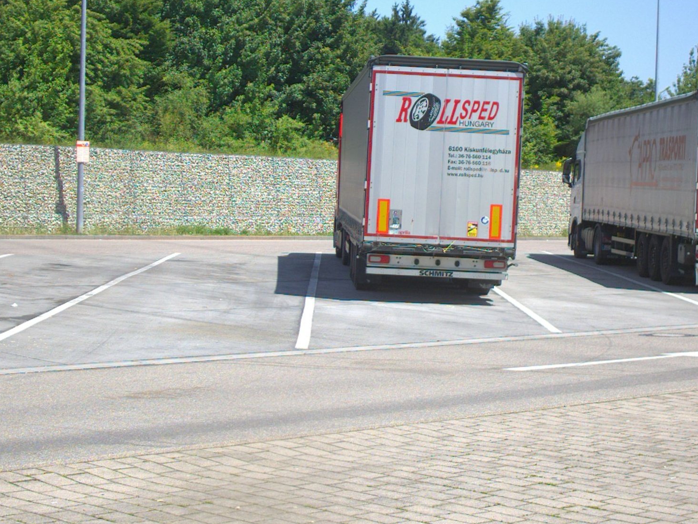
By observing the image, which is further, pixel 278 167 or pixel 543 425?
pixel 278 167

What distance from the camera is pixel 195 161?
170 ft

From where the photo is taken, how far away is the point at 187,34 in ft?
184

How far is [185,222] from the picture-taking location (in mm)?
51158

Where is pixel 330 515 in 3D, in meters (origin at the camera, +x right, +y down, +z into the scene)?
(-0.09, 1.19, 7.70)

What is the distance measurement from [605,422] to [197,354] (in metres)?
7.62

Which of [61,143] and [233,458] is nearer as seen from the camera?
[233,458]

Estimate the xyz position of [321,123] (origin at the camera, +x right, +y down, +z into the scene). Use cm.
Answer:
(-105, -518, 6096)

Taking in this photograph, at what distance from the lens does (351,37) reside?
60828 millimetres

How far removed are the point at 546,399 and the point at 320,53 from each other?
154 ft

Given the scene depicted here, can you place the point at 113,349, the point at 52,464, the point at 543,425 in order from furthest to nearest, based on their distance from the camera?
the point at 113,349 → the point at 543,425 → the point at 52,464

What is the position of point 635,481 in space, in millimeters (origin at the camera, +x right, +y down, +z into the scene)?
(1565, 1187, 8890)

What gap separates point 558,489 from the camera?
8511 mm

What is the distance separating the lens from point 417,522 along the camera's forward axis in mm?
7536

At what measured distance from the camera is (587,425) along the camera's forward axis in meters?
11.1

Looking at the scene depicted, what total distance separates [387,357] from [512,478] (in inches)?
358

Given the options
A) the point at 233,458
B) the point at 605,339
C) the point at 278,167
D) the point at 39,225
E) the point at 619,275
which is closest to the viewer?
the point at 233,458

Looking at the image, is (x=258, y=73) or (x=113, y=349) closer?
(x=113, y=349)

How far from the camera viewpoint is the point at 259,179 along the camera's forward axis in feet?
176

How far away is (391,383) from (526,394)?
1627mm

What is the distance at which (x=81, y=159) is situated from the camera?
1918 inches

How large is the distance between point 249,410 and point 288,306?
491 inches

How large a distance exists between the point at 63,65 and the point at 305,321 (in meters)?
30.0
